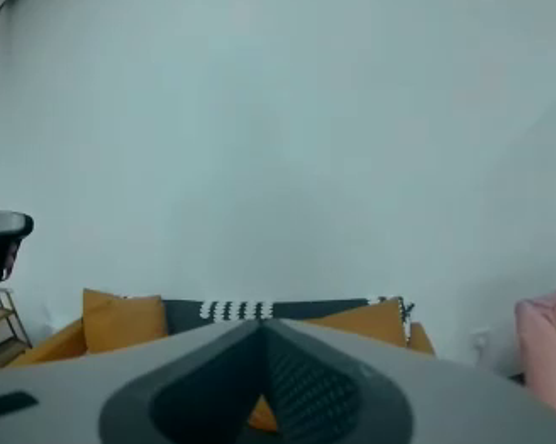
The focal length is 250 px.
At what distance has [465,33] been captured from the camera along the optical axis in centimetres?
59.1

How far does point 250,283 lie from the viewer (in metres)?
0.98

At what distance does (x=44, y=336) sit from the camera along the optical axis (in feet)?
4.37

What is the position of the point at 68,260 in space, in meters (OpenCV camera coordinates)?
(-1.194, 0.245, 1.213)

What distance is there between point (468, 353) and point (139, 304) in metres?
1.36

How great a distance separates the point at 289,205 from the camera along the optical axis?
2.849ft

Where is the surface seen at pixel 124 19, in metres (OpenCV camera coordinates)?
(-0.654, -0.859, 0.790)

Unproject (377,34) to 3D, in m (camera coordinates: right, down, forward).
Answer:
(0.320, -0.577, 0.656)

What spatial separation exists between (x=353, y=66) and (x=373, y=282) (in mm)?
724

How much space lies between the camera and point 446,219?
0.77 metres

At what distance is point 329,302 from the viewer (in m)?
0.92

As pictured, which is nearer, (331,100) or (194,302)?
(331,100)

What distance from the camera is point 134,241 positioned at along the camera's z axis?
3.461ft

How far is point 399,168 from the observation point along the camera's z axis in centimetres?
76.2

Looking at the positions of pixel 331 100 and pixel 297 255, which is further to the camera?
pixel 297 255

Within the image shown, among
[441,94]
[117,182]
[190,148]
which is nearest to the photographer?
[441,94]

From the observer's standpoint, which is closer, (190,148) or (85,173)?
(190,148)

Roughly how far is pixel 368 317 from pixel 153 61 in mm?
1220

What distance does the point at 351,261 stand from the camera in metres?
0.88

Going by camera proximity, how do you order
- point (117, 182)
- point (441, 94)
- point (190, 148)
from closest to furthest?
point (441, 94) → point (190, 148) → point (117, 182)

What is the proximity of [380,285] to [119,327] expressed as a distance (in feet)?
3.47

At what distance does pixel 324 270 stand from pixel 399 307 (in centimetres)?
28.6

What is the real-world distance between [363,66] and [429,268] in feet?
2.31
